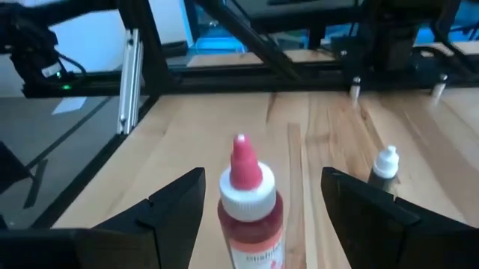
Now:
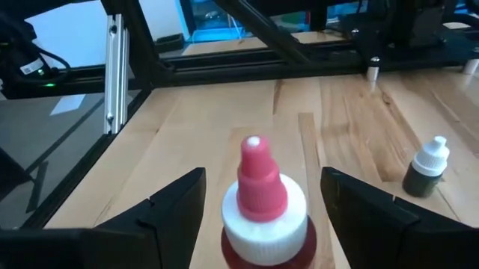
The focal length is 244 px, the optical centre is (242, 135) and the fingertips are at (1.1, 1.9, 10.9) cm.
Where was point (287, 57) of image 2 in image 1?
[281, 73]
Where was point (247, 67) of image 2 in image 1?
[245, 80]
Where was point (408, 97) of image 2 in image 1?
[382, 113]
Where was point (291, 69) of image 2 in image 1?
[284, 84]
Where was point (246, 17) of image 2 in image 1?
[245, 35]
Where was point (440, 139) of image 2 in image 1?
[392, 148]
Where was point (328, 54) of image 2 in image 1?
[317, 73]
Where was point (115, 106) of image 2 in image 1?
[128, 109]
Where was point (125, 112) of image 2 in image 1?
[136, 115]
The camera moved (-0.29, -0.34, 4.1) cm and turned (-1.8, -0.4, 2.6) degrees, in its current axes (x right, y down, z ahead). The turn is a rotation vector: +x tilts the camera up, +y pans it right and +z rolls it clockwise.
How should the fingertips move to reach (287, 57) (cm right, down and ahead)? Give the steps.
Match in image 1: (281, 73)
Lens distortion: small
Corrected for the turn = (281, 73) rotated by (1.8, 0.4, -2.6) degrees = (280, 63)
Shift in x = 280 − 287 = -7 px, too small to triangulate
Depth ≈ 32.1 cm
Right of the camera = (x − centre x) × depth / focal length = (287 − 242) × 32.1 / 244 = 5.9 cm
Down from the camera = (y − centre y) × depth / focal length = (57 − 135) × 32.1 / 244 = -10.3 cm
From the fingertips = (right, down, depth) − fingertips = (5.9, -10.3, 32.1) − (1.1, 1.9, 10.9) = (4.8, -12.2, 21.2) cm
Between the fingers? no
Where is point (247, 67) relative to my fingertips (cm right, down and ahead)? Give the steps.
Match in image 1: (245, 80)
Lens distortion: small
Corrected for the turn = (245, 80) rotated by (1.8, 0.4, -2.6) degrees = (244, 72)
Shift in y = 72 − 67 = 5 px, too small to triangulate
Depth ≈ 34.4 cm
Right of the camera = (x − centre x) × depth / focal length = (247 − 242) × 34.4 / 244 = 0.7 cm
Down from the camera = (y − centre y) × depth / focal length = (67 − 135) × 34.4 / 244 = -9.6 cm
From the fingertips = (right, down, depth) − fingertips = (0.7, -9.6, 34.4) − (1.1, 1.9, 10.9) = (-0.4, -11.5, 23.5) cm
Between the fingers? no
